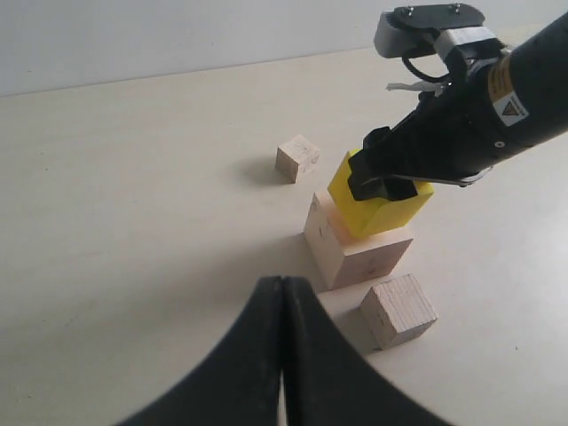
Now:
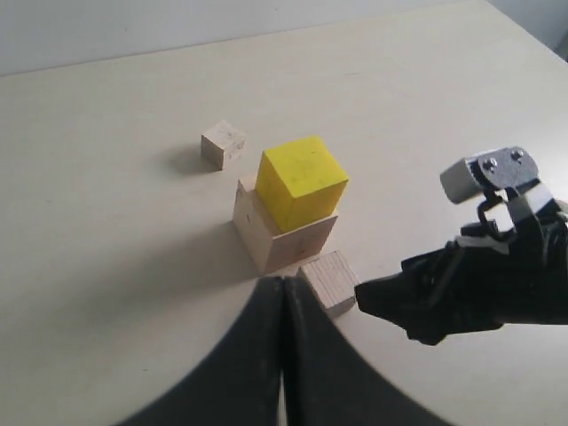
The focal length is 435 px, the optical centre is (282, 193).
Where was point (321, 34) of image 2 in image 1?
hidden
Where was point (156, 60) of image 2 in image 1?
[238, 74]
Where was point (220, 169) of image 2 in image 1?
[293, 182]
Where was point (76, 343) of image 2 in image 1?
[152, 338]
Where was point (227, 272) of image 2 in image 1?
hidden
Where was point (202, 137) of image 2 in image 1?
[278, 149]
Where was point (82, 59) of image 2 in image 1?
[171, 71]
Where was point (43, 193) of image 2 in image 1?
[130, 193]
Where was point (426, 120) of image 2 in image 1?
hidden
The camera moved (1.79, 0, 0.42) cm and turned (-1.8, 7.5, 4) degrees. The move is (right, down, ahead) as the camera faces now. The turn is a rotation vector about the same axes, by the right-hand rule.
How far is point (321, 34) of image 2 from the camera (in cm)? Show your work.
In image 1: hidden, so can't triangulate
Estimated depth ≈ 79.5 cm
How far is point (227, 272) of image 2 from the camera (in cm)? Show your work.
In image 1: hidden, so can't triangulate
Estimated depth ≈ 47.4 cm
